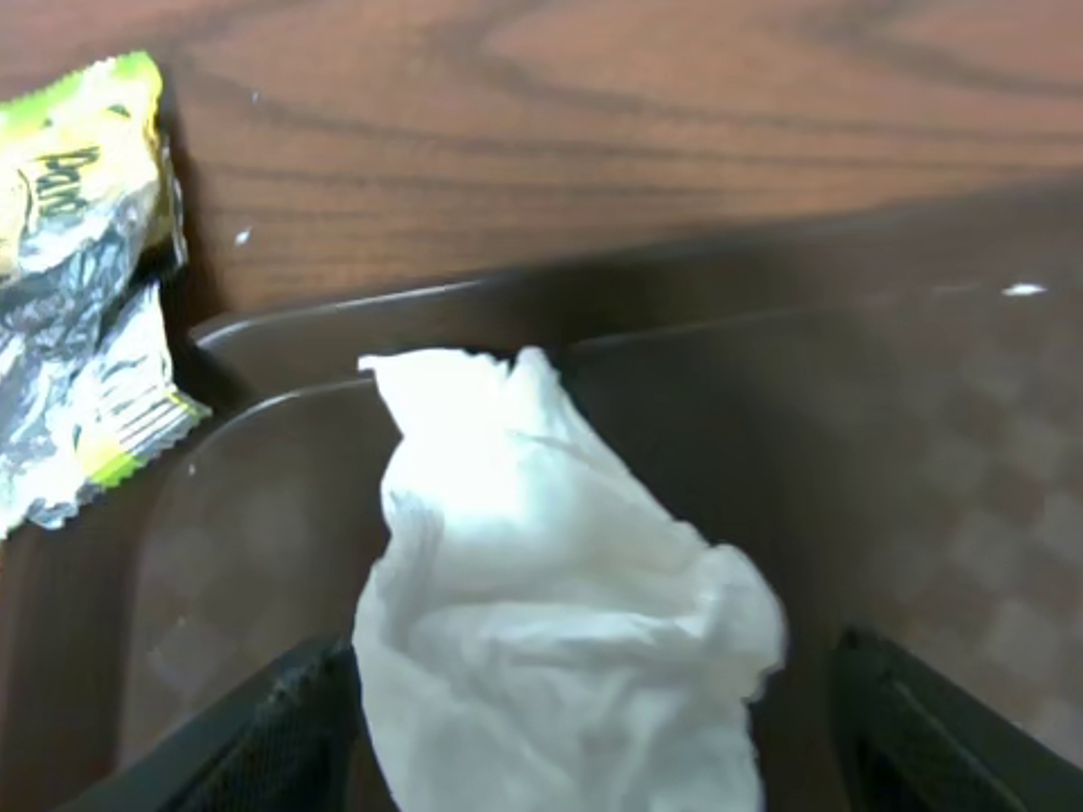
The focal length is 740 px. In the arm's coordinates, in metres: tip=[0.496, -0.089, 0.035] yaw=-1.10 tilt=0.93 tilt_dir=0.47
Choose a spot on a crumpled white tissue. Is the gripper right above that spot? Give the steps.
Crumpled white tissue: at (542, 610)
Going straight down, the gripper lands at: (587, 683)
Offset right in the image ~ -0.007 m
Offset up in the image ~ 0.010 m
Image right, in the arm's axes = (cos(yaw), sin(yaw)) = (cos(-1.10), sin(-1.10)) = (0.454, -0.891)
Image up, in the arm's axes = (-sin(yaw), cos(yaw)) = (0.891, 0.454)
Move = offset right * image right + offset up * image up = -0.007 * (0.454, -0.891) + 0.010 * (0.891, 0.454) = (0.006, 0.011) m
Target = tip + move = (0.496, -0.089) + (0.006, 0.011) = (0.502, -0.078) m
Length of the move = sqrt(0.006**2 + 0.011**2) = 0.013 m
Lined up (within 0.02 m)? 0.013 < 0.02, so yes
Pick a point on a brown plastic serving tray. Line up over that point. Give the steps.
Brown plastic serving tray: at (1041, 497)
Going straight down, the gripper lands at: (587, 683)
Offset right in the image ~ 0.092 m
Offset up in the image ~ 0.039 m
Image right, in the arm's axes = (cos(yaw), sin(yaw)) = (cos(-1.10), sin(-1.10)) = (0.454, -0.891)
Image up, in the arm's axes = (-sin(yaw), cos(yaw)) = (0.891, 0.454)
Move = offset right * image right + offset up * image up = 0.092 * (0.454, -0.891) + 0.039 * (0.891, 0.454) = (0.077, -0.064) m
Target = tip + move = (0.496, -0.089) + (0.077, -0.064) = (0.573, -0.153) m
Length of the move = sqrt(0.077**2 + (-0.064)**2) = 0.100 m
Lined up before the move (within 0.02 m)? 0.100 >= 0.02, so no
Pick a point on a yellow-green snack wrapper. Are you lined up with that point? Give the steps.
Yellow-green snack wrapper: at (34, 294)
Going straight down, the gripper lands at: (587, 683)
Offset right in the image ~ -0.113 m
Offset up in the image ~ 0.072 m
Image right, in the arm's axes = (cos(yaw), sin(yaw)) = (cos(-1.10), sin(-1.10)) = (0.454, -0.891)
Image up, in the arm's axes = (-sin(yaw), cos(yaw)) = (0.891, 0.454)
Move = offset right * image right + offset up * image up = -0.113 * (0.454, -0.891) + 0.072 * (0.891, 0.454) = (0.013, 0.133) m
Target = tip + move = (0.496, -0.089) + (0.013, 0.133) = (0.509, 0.044) m
Length of the move = sqrt(0.013**2 + 0.133**2) = 0.134 m
Lined up (within 0.02 m)? 0.134 >= 0.02, so no
